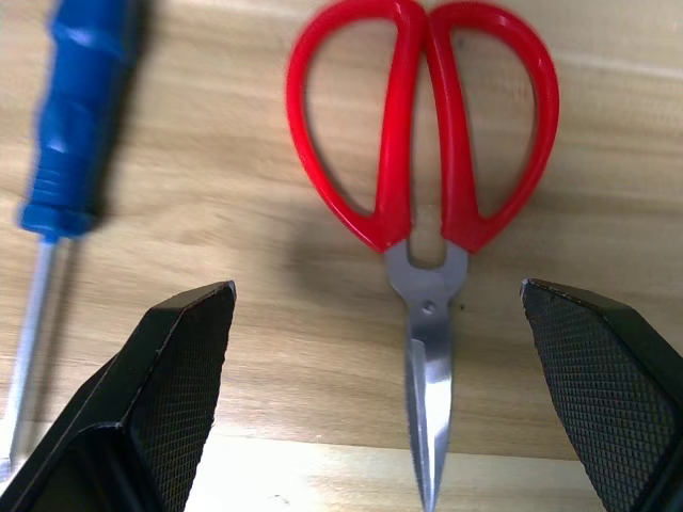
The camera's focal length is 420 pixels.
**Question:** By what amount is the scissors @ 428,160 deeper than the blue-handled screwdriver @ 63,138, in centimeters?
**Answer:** Around 2.2 cm, I think.

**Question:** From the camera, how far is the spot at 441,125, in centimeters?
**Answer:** Looks like 13.9 cm.

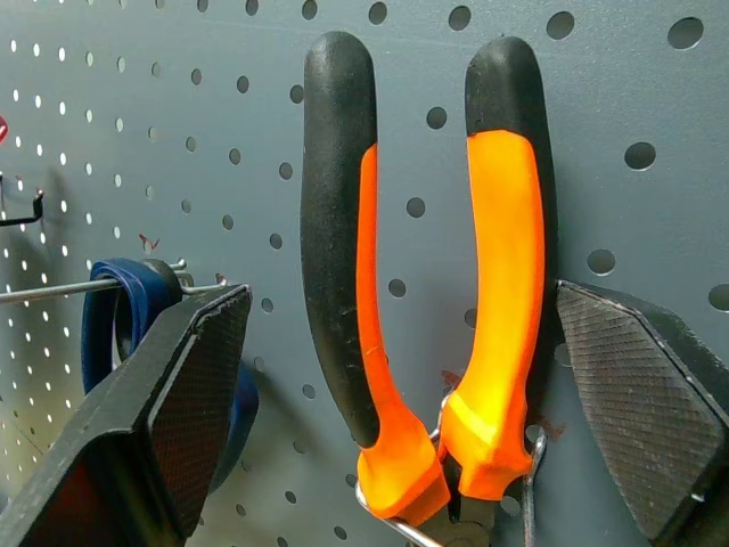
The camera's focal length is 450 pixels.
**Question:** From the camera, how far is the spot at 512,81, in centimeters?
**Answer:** Looks like 8.3 cm.

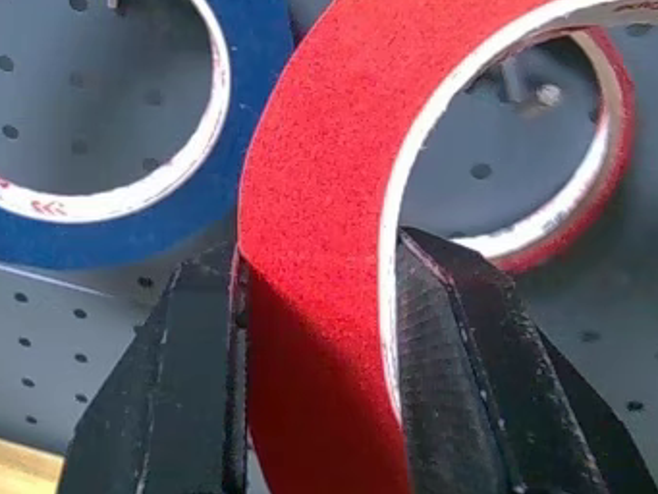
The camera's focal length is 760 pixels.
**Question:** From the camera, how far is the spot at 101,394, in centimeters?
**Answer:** Looks like 7.1 cm.

